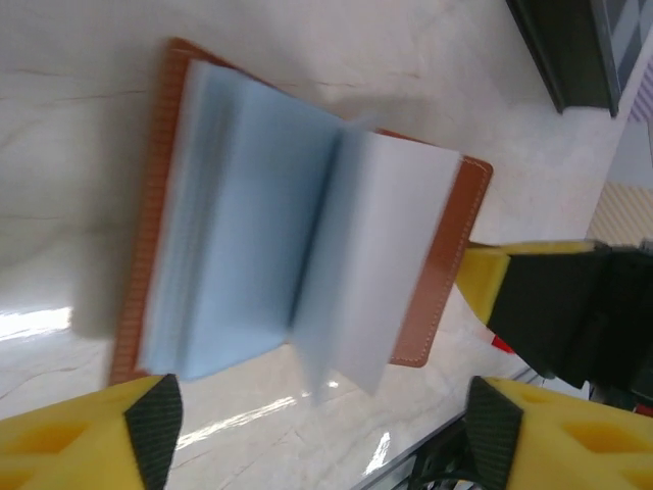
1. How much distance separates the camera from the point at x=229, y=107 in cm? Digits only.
11.9
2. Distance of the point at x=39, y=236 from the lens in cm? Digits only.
11.1
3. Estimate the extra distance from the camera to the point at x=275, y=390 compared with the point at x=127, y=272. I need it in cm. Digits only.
7.0
